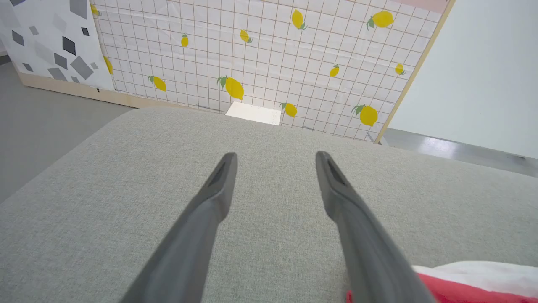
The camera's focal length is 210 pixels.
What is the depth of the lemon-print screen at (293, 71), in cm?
85.5
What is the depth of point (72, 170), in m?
0.263
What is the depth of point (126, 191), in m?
0.239
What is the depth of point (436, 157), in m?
0.407
